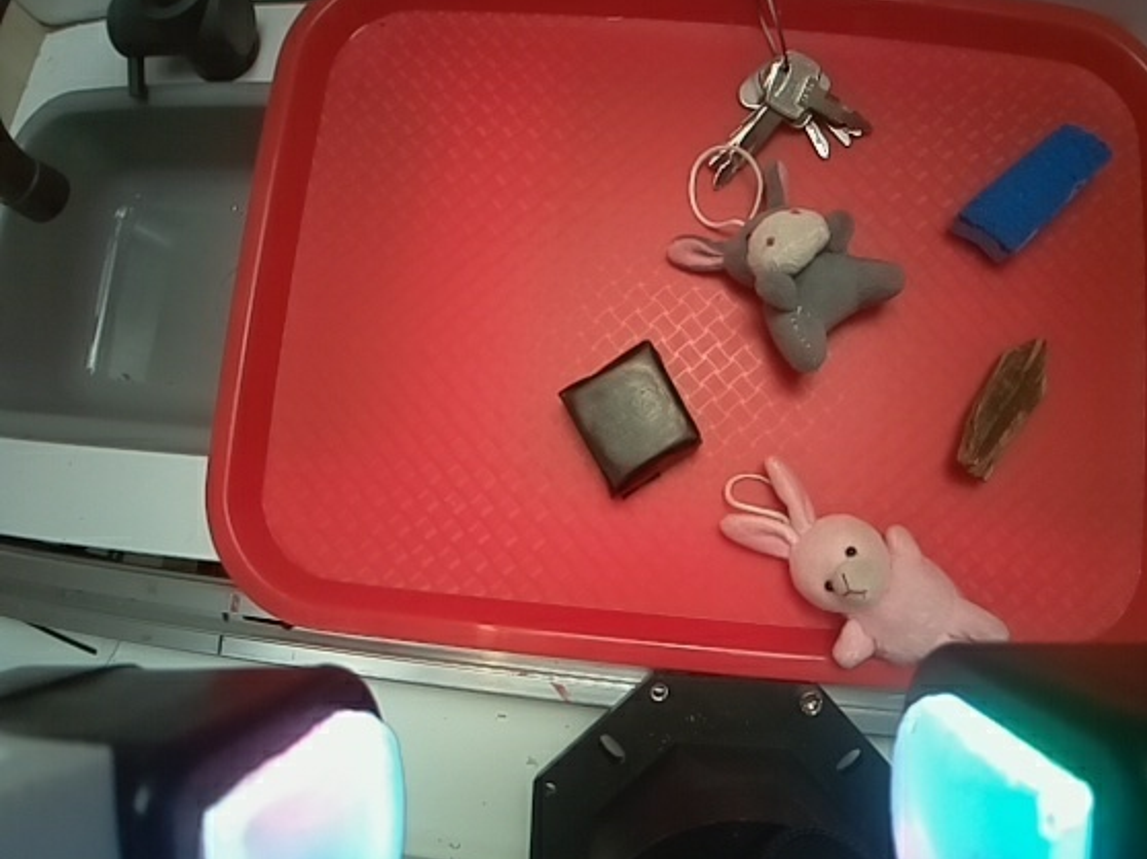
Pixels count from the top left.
- which is deeper the pink plush bunny at (866, 572) or the red tray
- The red tray.
- From where this photo was taken, how far away is the grey plush bunny at (808, 270)?
- ~26.1 centimetres.
- Looking at the blue sponge, how wide is it?
- ~2.9 centimetres.
- i need the depth for the blue sponge
- ~27.7 centimetres.
